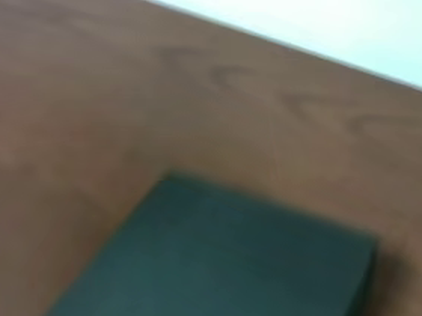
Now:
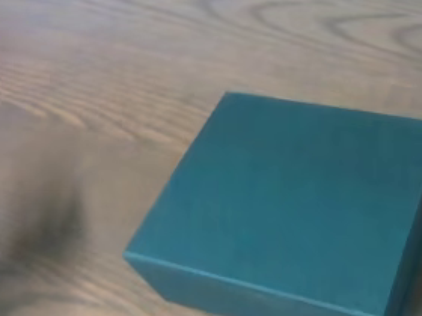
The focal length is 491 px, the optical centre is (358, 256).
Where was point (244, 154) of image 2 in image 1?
[174, 243]
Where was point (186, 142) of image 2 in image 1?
[117, 205]
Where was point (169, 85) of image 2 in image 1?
[114, 136]
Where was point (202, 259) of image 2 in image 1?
out of view
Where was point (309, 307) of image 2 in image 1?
out of view
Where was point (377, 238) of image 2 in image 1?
out of view
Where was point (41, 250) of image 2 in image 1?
out of view
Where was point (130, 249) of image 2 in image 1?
out of view
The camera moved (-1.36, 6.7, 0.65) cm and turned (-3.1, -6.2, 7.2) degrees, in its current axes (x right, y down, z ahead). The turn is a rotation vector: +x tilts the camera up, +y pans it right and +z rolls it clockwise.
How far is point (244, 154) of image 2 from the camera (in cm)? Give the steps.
Match in image 1: (174, 243)
Lens distortion: small
Corrected for the turn = (174, 243) rotated by (3.1, 6.2, -7.2) degrees = (230, 236)
Disparity in y = 236 - 154 = 82 px
Pixels from centre = 236 - 256 = -20 px
Depth = (focal length * move down - pixels from centre * move ahead) / disparity = (491 * 6.7 - (-20) * 0.65) / 82 = (3289.7 - (-13)) / 82 = 3302.7 / 82 = 40.3 cm
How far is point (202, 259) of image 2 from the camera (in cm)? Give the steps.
Match in image 1: out of view, so can't triangulate
Estimated depth ≈ 34.9 cm
